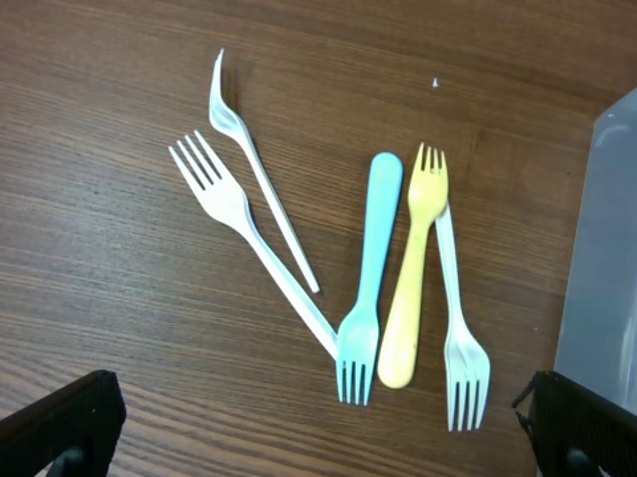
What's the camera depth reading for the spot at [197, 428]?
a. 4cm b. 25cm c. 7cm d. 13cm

b

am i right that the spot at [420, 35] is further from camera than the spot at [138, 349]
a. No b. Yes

b

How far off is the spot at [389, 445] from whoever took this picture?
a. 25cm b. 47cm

a

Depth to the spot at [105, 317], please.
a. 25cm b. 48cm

a

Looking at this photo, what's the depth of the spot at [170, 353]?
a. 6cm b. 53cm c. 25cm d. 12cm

c

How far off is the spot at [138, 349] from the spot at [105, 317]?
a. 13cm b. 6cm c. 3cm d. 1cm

c

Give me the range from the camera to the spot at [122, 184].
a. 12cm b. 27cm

b

